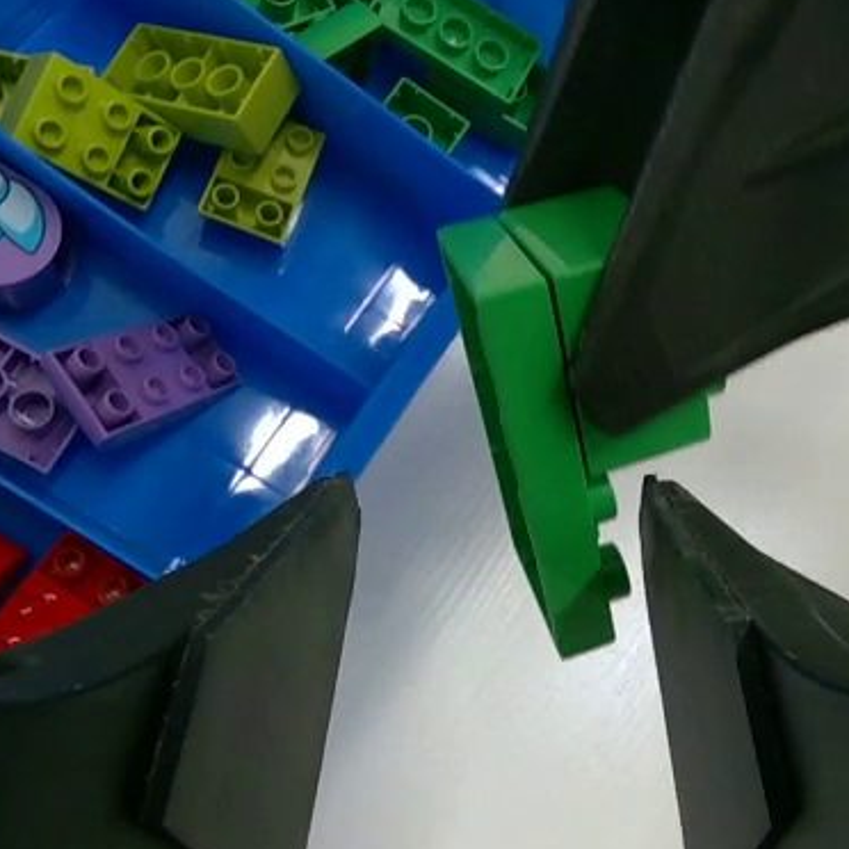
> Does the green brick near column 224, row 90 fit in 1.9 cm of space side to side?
No.
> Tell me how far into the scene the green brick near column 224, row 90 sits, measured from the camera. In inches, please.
12.2 in or so.
